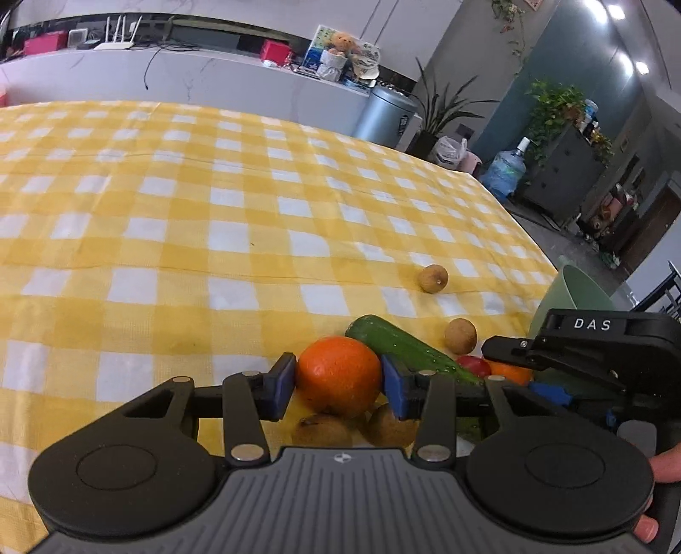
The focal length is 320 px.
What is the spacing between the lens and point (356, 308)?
0.731 ft

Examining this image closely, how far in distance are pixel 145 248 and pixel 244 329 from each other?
0.296 feet

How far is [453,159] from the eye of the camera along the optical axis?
2.01 meters

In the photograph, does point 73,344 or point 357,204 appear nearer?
point 73,344

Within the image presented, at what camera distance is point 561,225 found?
2977 mm

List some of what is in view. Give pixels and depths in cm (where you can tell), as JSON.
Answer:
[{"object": "table", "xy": [170, 239], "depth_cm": 19.6}, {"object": "cucumber", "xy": [404, 350]}]

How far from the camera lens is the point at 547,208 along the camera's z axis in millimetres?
2687

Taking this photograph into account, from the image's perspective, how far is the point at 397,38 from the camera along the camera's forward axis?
148.5cm

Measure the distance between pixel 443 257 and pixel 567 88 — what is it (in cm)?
293.1

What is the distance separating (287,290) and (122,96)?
1613 millimetres

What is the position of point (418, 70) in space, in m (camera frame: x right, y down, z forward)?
(0.491, -1.387, 1.685)

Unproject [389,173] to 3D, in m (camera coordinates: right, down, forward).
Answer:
(0.068, -0.160, 0.439)

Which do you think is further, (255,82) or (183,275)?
(255,82)

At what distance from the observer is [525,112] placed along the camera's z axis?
2.06m

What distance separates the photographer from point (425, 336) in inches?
9.14

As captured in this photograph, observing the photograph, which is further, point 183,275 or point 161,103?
point 161,103

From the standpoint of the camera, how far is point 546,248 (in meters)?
2.09
